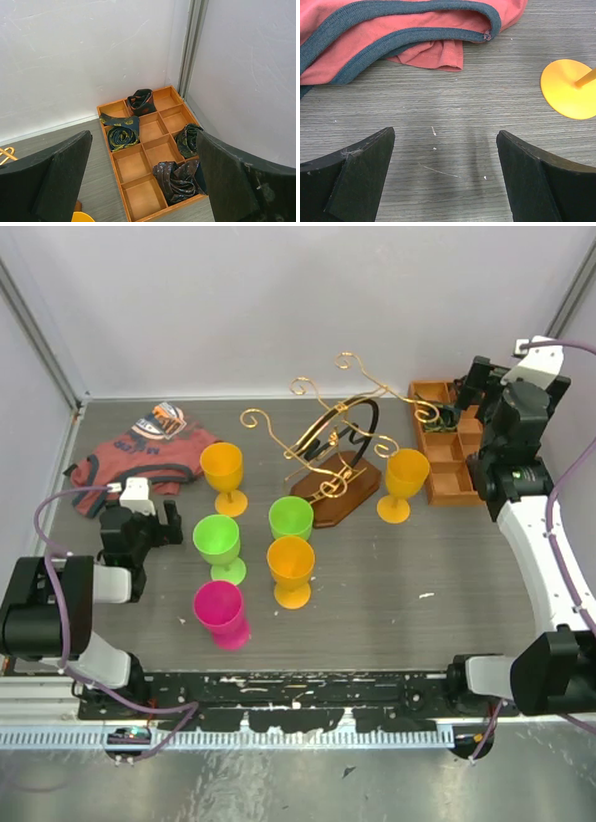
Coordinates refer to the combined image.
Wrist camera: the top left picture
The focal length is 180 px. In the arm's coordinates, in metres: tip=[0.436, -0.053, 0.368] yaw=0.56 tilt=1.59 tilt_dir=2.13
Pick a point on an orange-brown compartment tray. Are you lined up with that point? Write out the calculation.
Orange-brown compartment tray: pixel (133, 165)
Spot straight below the gripper: (149, 216)
Offset right in the picture ≈ -0.041 m
Offset up in the picture ≈ 0.132 m
Picture right, in the arm's axes = (cos(yaw), sin(yaw)) = (cos(0.56), sin(0.56)) = (0.847, 0.531)
Picture up, in the arm's axes = (-sin(yaw), cos(yaw)) = (-0.531, 0.847)
Move = offset right × picture right + offset up × picture up = -0.041 × (0.847, 0.531) + 0.132 × (-0.531, 0.847) = (-0.105, 0.090) m
New position = tip + move = (0.436, -0.053) + (-0.105, 0.090) = (0.331, 0.037) m
Length of the move = √((-0.105)² + 0.090²) = 0.138 m
Lined up (within 0.02 m)? 0.138 ≥ 0.02, so no
